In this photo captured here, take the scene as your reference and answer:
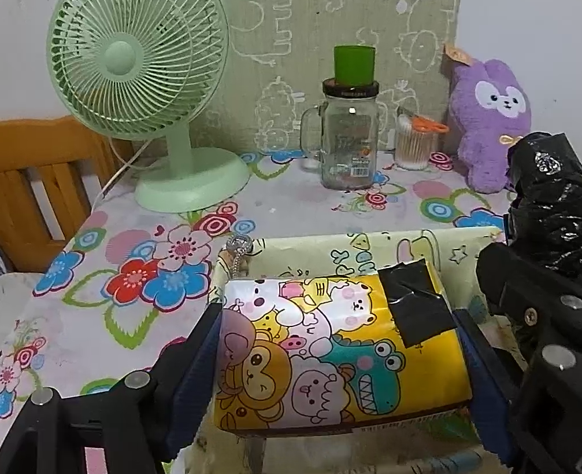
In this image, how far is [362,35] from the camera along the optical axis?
0.470 m

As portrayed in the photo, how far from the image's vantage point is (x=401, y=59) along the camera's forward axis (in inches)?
19.19

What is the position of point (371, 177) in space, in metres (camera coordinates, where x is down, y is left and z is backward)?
(-0.079, -0.106, -0.458)

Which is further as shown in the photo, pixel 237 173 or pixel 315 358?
pixel 237 173

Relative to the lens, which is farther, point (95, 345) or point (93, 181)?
point (93, 181)

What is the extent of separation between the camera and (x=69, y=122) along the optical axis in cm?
52.0

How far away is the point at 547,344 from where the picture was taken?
0.191 ft

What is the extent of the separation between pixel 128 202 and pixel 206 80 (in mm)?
228

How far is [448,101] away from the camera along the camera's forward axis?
481 mm

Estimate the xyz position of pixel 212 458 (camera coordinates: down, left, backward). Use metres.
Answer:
(0.088, 0.034, -0.121)

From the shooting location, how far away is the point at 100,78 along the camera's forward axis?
30.0 cm

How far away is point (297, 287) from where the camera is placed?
11.5cm

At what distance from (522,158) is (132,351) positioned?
11.86 inches

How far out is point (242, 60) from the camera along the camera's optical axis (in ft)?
1.650

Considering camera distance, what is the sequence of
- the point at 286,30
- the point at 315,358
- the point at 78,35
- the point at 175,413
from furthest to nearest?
the point at 286,30, the point at 78,35, the point at 315,358, the point at 175,413

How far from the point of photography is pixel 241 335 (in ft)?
0.346

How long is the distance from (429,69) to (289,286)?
51.8 cm

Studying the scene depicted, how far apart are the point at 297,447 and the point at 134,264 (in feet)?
0.875

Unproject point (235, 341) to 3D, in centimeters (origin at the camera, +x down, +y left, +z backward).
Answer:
(3.2, 1.7, -10.4)

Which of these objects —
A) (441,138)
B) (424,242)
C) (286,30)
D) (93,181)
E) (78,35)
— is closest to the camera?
(424,242)

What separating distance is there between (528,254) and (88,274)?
0.402m

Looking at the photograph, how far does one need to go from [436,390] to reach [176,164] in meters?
0.460

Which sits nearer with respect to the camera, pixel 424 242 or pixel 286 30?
pixel 424 242
